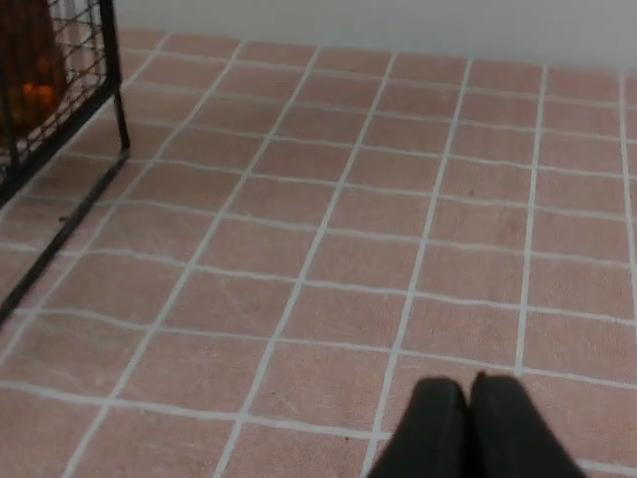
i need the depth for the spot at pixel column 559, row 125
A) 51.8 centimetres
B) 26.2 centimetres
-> A) 51.8 centimetres
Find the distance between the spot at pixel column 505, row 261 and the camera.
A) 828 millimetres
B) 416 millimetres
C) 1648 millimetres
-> B) 416 millimetres
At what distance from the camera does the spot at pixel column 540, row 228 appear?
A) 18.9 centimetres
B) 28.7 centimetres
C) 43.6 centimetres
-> C) 43.6 centimetres
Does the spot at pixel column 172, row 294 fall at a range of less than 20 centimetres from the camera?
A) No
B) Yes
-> A) No
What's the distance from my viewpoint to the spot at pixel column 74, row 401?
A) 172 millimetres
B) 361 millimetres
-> B) 361 millimetres
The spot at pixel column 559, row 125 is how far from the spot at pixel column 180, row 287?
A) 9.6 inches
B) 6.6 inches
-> A) 9.6 inches
